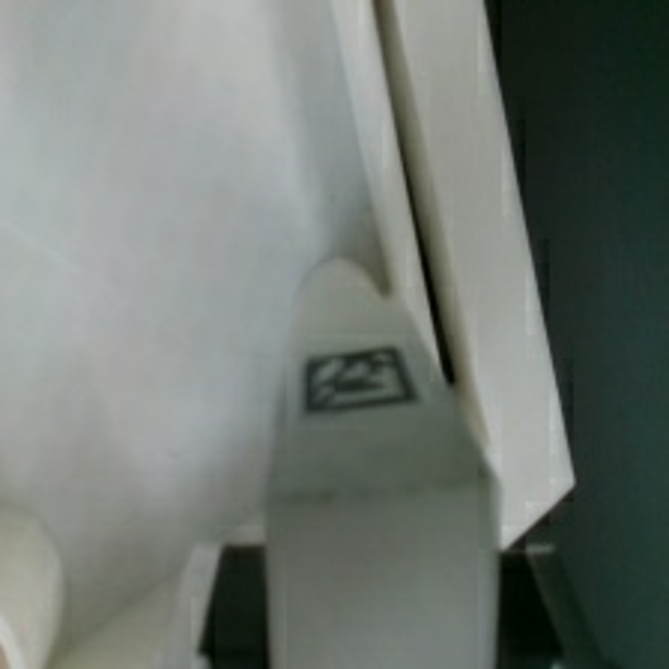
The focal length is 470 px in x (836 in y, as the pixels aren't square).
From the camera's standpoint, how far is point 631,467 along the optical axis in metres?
0.173

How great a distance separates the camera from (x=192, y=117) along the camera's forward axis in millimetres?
137

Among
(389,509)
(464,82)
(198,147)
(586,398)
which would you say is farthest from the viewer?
(586,398)

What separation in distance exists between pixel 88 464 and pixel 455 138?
0.400 feet

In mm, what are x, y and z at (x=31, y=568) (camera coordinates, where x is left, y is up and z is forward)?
(94, -41, 144)

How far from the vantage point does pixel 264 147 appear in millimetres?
140

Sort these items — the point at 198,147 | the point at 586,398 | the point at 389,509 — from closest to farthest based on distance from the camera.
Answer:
the point at 389,509 → the point at 198,147 → the point at 586,398

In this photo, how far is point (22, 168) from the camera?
134mm

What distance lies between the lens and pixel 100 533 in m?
0.150

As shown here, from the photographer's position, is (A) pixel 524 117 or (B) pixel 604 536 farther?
(B) pixel 604 536

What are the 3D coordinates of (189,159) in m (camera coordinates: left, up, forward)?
(0.044, 0.028, 0.139)

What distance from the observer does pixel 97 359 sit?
0.470 ft

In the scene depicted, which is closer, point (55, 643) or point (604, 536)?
point (55, 643)

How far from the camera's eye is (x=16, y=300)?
138mm

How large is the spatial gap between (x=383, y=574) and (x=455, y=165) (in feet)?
0.238

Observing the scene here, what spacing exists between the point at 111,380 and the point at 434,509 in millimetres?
113

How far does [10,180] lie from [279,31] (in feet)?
0.261

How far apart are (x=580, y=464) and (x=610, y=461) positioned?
0.012 m

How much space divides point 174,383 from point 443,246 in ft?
0.278

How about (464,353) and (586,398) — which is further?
(586,398)

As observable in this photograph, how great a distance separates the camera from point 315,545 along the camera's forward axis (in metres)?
0.066

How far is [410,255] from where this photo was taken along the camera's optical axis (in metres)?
0.124

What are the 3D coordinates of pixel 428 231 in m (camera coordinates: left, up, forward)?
(-0.023, 0.014, 0.124)
